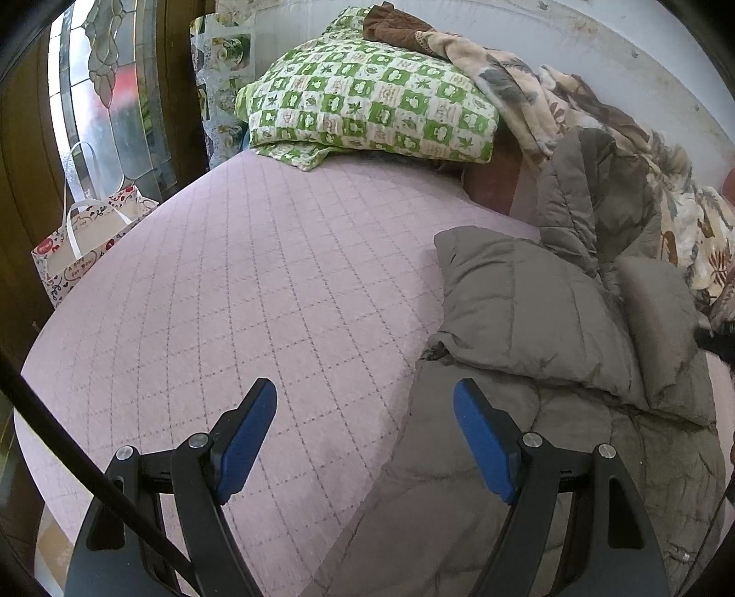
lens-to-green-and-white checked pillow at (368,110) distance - 15 in
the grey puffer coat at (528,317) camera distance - 8 in
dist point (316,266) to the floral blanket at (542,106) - 20 in
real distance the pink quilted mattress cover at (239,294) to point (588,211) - 18 in
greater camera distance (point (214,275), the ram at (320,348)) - ram not found
